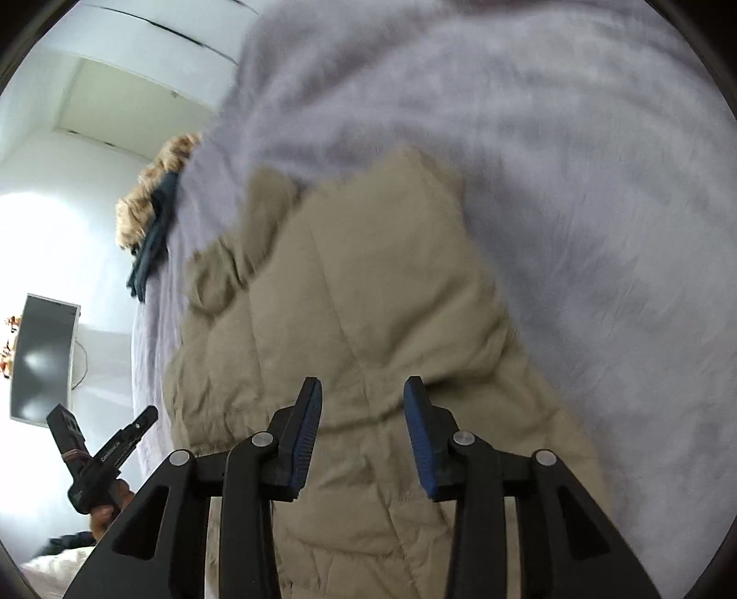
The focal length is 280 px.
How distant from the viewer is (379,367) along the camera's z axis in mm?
163

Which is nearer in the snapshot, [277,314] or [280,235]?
[277,314]

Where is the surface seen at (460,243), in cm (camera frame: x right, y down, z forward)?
(5.8, -4.1, 15.6)

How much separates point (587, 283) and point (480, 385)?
0.093 m

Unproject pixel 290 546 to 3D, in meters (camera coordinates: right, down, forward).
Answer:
(-0.062, 0.201, 0.179)

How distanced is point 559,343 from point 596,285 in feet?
0.143

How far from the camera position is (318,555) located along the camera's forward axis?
0.524ft

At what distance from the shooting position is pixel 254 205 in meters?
0.273

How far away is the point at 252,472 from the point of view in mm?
61

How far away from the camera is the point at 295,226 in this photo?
251 mm

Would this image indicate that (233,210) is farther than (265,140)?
Yes

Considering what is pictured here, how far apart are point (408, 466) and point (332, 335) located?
0.095m

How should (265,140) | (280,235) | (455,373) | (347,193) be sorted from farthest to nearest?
(265,140) > (280,235) > (347,193) > (455,373)

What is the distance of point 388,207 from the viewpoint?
186 millimetres

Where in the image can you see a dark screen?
(41, 358)

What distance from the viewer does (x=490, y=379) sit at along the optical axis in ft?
0.437

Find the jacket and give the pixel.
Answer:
[368,277]

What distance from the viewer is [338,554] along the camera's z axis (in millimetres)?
152

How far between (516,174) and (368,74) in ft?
1.059
